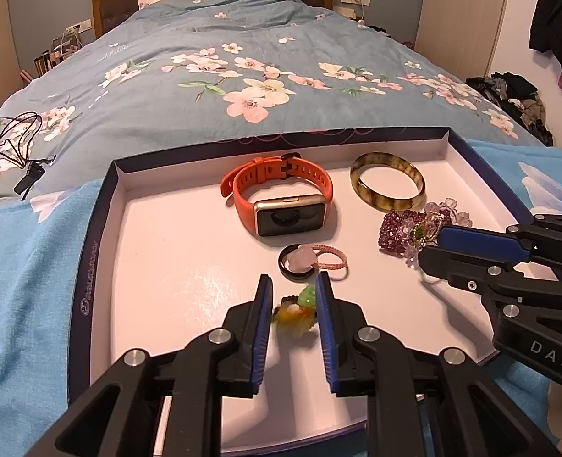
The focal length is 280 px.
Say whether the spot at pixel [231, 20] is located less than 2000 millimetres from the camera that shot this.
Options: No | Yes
Yes
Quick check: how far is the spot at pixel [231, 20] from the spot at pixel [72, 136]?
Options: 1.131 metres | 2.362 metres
1.131 metres
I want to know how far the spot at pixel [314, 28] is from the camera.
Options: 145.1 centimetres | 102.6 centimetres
102.6 centimetres
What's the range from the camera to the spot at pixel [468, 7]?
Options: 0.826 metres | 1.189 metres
1.189 metres
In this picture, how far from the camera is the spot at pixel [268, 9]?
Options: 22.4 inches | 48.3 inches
48.3 inches
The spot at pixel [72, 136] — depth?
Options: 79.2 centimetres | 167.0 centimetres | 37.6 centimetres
37.6 centimetres
